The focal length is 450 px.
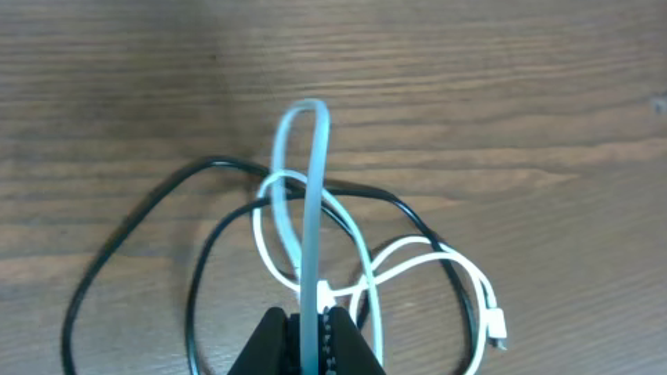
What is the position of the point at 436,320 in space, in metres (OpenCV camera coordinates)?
(0.062, 0.081, 0.281)

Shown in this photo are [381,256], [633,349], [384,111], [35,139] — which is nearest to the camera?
[35,139]

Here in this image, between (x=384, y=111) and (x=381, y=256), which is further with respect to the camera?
(x=384, y=111)

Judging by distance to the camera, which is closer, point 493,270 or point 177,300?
point 177,300

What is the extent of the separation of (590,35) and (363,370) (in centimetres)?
39.5

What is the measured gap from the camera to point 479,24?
0.336 metres

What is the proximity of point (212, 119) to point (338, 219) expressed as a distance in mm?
94

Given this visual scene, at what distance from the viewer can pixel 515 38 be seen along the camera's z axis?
0.345 m

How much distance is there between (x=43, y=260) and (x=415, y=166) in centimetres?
21.9

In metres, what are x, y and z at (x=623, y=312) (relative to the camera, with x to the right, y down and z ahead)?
(0.203, 0.087, 0.329)

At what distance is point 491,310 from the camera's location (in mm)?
294

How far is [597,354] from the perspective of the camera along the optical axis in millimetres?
315

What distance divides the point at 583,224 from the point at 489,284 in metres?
0.094

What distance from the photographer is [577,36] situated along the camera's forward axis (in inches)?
14.44

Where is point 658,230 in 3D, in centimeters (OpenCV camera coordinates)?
(24.6, 3.2, 35.4)

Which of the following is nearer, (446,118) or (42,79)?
(42,79)

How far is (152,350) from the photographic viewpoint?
22.6 centimetres

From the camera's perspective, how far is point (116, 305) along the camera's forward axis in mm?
224

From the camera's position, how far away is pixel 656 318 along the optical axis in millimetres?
338

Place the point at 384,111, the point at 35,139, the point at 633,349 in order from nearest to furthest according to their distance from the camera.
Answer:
the point at 35,139 < the point at 384,111 < the point at 633,349

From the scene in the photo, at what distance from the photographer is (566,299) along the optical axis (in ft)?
1.034

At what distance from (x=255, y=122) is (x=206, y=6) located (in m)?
0.079

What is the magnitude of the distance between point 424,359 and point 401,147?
0.428 ft
